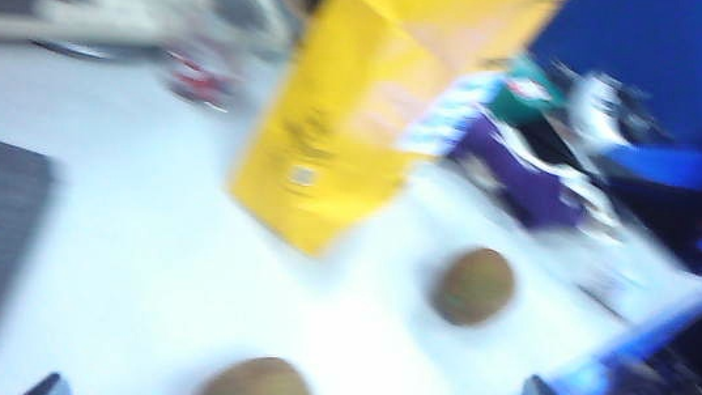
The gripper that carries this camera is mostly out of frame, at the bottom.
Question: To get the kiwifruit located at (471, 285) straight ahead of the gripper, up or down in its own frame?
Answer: down

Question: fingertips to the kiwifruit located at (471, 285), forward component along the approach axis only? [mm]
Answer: roughly 280 millimeters

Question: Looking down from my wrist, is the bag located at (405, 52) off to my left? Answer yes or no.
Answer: no

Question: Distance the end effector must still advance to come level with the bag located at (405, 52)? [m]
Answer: roughly 0.274 meters

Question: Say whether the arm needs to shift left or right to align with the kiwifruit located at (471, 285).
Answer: right

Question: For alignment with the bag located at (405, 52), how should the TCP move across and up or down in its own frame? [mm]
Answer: right: 39 millimeters; down: 44 millimeters

